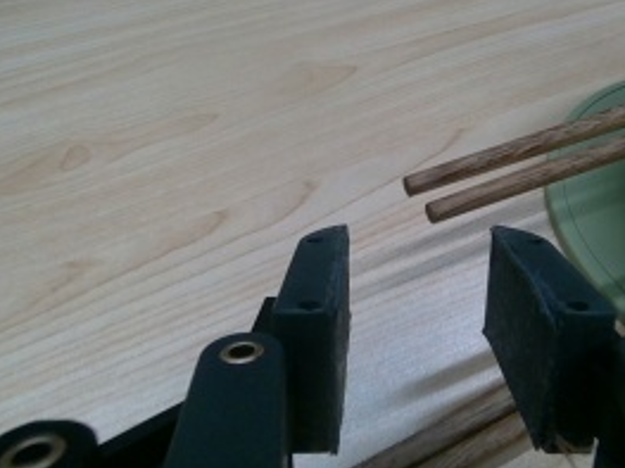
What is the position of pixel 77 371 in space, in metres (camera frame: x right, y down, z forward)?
(-0.067, 0.040, 0.154)

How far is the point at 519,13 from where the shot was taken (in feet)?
0.844

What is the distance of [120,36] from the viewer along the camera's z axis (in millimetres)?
276

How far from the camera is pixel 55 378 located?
15.3cm

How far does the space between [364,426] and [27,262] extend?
0.127 m

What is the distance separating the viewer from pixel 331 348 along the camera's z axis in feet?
0.250

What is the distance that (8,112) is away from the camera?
0.241 metres

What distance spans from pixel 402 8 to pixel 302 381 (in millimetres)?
244

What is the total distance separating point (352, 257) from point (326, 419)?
92 millimetres

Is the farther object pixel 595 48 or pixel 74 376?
pixel 595 48

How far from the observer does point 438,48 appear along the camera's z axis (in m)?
0.243

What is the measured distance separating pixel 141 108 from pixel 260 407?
20.0cm

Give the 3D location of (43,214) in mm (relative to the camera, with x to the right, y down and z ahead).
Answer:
(-97, -7, 197)

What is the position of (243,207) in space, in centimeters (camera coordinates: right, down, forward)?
(-2.4, -0.9, 18.8)

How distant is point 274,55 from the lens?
252mm

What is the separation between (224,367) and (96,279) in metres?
0.122

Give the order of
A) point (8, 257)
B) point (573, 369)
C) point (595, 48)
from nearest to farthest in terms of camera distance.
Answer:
1. point (573, 369)
2. point (8, 257)
3. point (595, 48)

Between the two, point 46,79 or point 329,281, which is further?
point 46,79

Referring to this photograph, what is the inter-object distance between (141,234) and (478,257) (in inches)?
4.55

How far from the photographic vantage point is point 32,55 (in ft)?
0.891

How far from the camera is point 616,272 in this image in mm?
148

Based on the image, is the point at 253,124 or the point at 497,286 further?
the point at 253,124

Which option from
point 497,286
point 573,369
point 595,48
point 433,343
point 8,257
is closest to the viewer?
point 573,369
